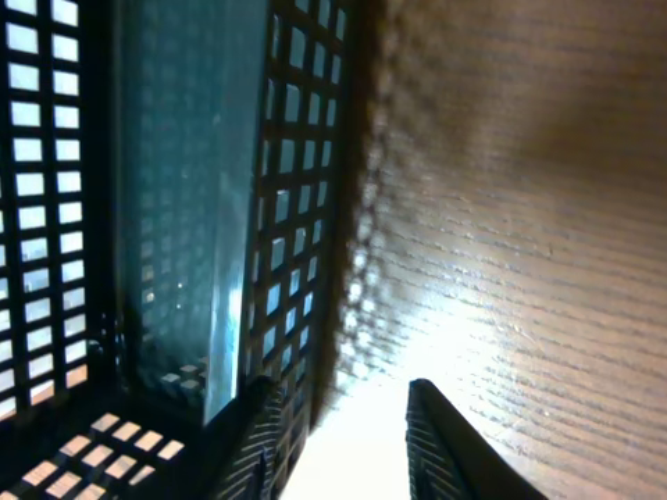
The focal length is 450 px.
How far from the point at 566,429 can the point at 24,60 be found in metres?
0.23

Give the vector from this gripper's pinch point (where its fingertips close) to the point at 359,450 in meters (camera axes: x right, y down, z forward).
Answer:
(0.009, 0.047, 0.088)

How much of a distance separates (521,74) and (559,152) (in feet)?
0.09

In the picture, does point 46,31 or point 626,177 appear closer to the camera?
point 626,177

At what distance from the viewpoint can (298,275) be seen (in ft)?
0.47

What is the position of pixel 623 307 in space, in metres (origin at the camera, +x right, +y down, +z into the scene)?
(0.090, 0.018, 0.138)

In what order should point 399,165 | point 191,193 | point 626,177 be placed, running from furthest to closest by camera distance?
point 191,193, point 399,165, point 626,177

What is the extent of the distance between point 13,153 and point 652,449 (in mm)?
240

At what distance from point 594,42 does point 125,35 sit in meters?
0.17

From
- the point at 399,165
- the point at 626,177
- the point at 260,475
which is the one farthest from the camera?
the point at 399,165

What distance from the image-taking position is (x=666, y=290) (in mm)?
132

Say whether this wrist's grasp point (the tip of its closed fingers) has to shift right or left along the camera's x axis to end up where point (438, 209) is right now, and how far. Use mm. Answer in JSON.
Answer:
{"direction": "right", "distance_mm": 34}

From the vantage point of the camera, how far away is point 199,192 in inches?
7.51

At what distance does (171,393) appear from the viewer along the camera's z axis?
8.52 inches

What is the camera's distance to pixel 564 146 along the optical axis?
0.443 feet

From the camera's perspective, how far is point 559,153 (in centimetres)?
13.6

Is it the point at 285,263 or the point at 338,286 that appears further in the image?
the point at 338,286

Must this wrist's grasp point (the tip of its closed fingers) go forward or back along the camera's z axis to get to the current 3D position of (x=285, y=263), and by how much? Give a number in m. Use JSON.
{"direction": "forward", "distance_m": 0.040}

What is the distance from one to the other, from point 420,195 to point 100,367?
0.17 metres

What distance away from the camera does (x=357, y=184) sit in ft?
0.53

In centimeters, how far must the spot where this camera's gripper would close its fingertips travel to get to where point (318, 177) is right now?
7.6

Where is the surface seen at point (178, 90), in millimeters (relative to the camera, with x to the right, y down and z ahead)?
(-64, -65, 185)

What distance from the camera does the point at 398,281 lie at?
0.16 meters

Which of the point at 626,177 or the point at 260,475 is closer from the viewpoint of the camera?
the point at 260,475

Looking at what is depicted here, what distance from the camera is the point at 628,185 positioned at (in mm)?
131

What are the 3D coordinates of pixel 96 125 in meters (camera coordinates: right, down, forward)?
(-0.100, -0.053, 0.191)

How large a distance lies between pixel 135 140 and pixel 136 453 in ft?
0.45
